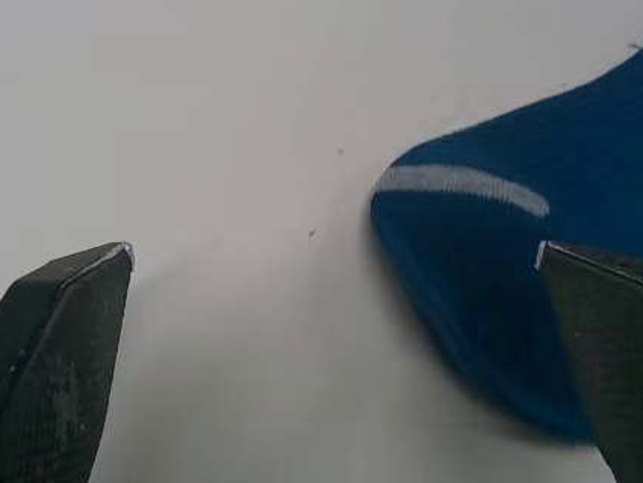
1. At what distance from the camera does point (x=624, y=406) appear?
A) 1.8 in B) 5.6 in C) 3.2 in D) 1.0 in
C
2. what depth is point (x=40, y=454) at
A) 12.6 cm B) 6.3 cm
B
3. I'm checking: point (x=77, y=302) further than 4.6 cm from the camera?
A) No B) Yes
B
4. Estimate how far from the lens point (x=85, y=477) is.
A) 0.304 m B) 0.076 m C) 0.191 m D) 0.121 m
B
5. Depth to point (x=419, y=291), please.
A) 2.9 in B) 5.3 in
B
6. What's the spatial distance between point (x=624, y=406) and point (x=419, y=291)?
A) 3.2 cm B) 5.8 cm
B
